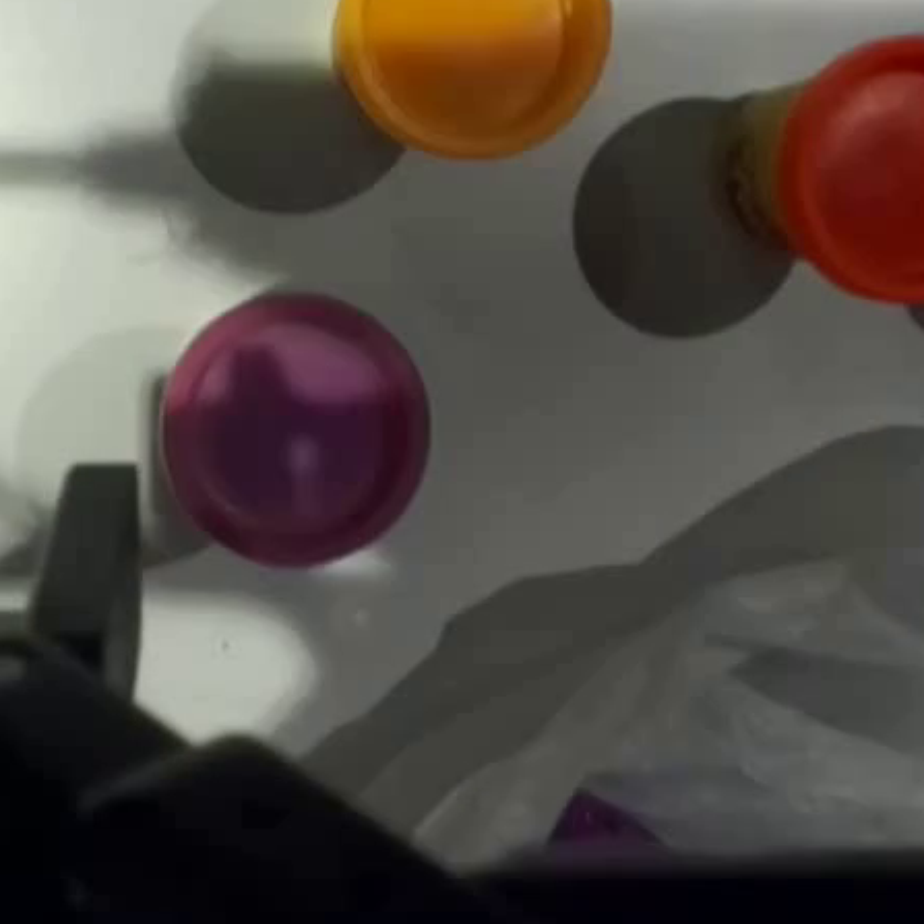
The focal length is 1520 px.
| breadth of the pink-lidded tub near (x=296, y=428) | 5.2 centimeters |
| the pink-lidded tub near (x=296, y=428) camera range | 28.4 centimeters |
